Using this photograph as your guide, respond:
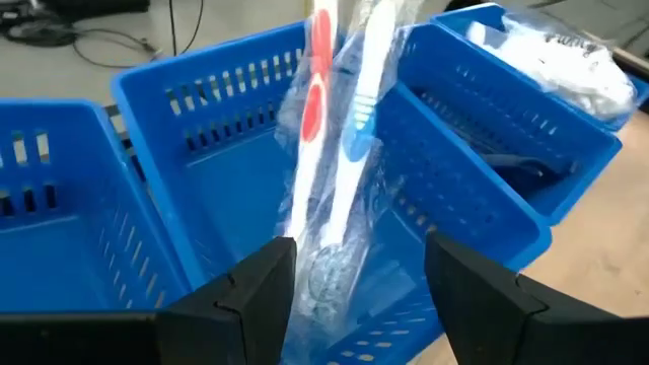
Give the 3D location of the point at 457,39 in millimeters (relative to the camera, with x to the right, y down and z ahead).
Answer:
(96, -109, 240)

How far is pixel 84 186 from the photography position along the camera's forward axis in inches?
5.97

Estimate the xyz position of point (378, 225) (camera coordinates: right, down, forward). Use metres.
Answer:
(0.029, 0.022, 0.185)

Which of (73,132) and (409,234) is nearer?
(73,132)

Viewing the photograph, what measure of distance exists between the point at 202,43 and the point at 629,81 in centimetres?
189.5

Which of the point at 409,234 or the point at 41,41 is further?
the point at 41,41

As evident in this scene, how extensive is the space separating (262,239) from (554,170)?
0.180m

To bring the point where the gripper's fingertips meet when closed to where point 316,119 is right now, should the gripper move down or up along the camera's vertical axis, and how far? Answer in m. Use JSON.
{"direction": "up", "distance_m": 0.049}

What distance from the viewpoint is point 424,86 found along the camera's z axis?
27.0cm

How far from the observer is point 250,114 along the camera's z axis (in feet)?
0.631

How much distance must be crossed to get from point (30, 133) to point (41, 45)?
1.908 m

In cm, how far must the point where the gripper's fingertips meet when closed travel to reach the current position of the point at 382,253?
7.0

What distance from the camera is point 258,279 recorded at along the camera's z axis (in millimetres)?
71

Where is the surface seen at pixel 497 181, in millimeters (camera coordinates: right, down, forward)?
(74, -2, 143)

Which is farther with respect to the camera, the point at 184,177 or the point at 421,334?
the point at 184,177

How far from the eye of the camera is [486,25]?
28.0cm

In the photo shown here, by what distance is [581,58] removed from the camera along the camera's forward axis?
242mm

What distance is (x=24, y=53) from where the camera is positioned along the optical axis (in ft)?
4.692

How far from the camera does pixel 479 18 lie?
291 mm

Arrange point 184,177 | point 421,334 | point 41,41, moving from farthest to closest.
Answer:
point 41,41, point 184,177, point 421,334

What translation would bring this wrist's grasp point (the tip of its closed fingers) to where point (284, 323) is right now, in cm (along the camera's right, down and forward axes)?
(-2.2, 1.9, -1.8)

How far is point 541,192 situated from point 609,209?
3.41 inches

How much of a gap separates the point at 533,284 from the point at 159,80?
0.159 meters

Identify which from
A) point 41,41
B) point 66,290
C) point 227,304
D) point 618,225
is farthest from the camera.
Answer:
point 41,41

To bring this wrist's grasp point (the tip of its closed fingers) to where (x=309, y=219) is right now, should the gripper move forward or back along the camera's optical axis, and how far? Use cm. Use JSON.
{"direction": "forward", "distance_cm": 2.2}

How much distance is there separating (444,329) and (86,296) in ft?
0.452

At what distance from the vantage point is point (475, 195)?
0.148 m
